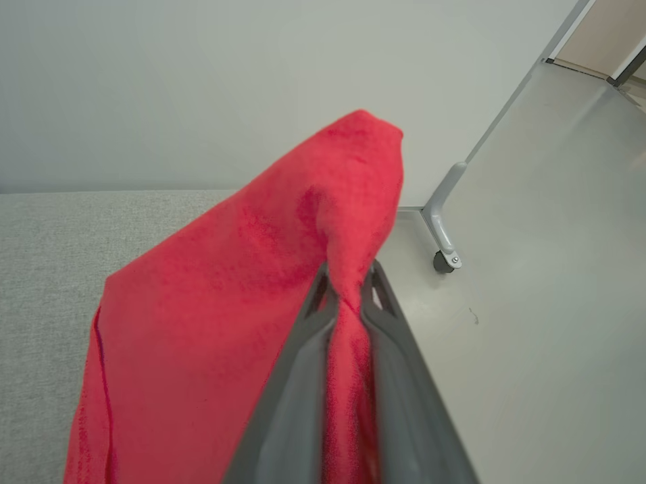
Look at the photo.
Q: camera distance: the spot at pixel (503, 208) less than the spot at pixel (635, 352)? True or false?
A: False.
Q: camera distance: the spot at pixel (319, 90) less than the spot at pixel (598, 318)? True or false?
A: True.
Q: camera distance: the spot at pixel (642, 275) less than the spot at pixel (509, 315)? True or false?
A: False.
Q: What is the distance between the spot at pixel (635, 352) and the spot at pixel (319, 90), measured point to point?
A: 111.1 centimetres.
